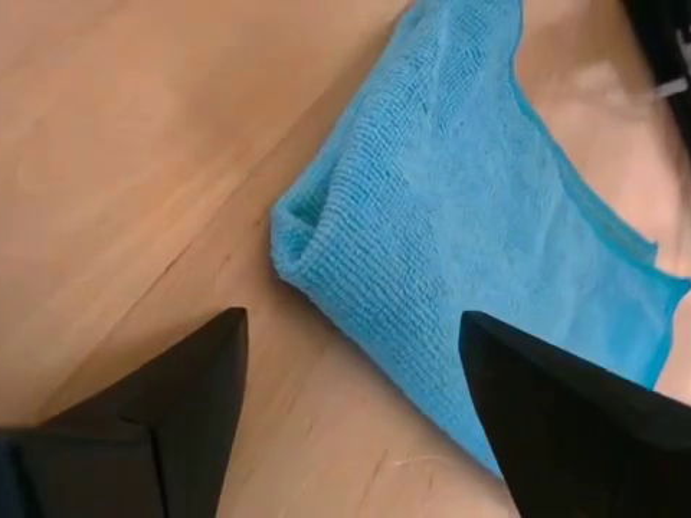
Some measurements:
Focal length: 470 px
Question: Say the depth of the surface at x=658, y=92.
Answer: That's 41.9 cm.

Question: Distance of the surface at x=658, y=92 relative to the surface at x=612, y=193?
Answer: About 18.6 cm.

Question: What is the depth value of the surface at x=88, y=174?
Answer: 8.6 cm from the camera.

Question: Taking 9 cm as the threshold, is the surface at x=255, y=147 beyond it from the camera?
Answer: yes

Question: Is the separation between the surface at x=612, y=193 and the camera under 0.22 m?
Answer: no

